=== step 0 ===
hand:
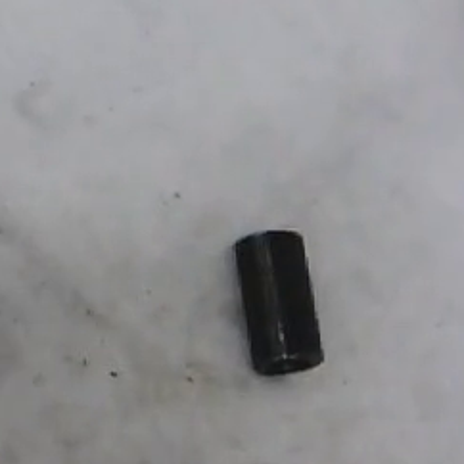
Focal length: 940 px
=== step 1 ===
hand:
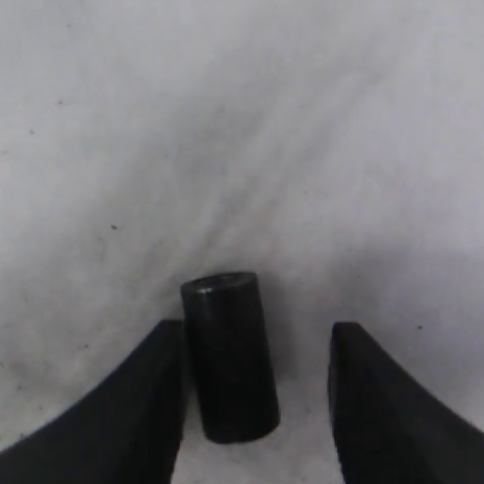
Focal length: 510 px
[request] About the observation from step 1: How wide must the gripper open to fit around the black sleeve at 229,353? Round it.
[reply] Around 2 cm.
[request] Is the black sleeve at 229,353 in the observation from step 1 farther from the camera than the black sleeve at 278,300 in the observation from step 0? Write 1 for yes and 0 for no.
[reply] 0
